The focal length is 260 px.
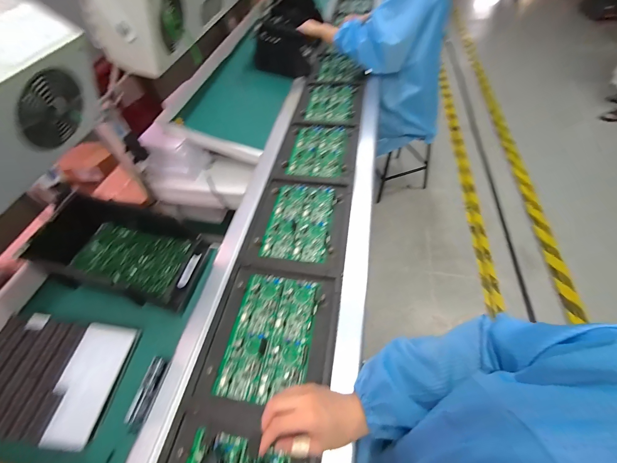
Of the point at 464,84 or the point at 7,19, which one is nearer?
the point at 7,19

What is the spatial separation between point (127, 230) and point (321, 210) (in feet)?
1.416

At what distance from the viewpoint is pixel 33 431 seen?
36.0 cm

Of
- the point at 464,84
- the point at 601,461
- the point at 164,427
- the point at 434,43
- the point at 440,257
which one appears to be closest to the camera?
the point at 601,461

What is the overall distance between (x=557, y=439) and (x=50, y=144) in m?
0.646

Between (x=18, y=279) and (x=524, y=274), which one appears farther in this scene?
(x=524, y=274)

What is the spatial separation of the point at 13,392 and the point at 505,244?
69.42 inches

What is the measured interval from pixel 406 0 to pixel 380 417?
116.1 cm

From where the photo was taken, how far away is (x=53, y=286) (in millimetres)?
484

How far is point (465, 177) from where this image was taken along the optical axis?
166.3 cm

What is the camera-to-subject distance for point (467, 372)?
34.9cm

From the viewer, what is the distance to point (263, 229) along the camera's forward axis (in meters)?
0.627

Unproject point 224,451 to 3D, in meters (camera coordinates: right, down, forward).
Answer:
(-0.125, 0.328, 0.390)

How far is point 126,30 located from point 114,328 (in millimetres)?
545

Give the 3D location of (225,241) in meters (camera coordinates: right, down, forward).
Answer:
(-0.198, 0.024, 0.626)

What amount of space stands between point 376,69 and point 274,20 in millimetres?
518

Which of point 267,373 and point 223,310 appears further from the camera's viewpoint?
point 223,310

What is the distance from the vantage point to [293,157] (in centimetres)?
76.8

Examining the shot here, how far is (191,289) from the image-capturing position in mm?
512

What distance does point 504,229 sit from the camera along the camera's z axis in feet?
4.718

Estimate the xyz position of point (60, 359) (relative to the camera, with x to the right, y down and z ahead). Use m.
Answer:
(-0.382, 0.197, 0.404)

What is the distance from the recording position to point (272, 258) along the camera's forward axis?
58.4cm

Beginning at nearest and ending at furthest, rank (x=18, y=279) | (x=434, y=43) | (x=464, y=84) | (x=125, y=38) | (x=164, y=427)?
1. (x=164, y=427)
2. (x=18, y=279)
3. (x=125, y=38)
4. (x=434, y=43)
5. (x=464, y=84)
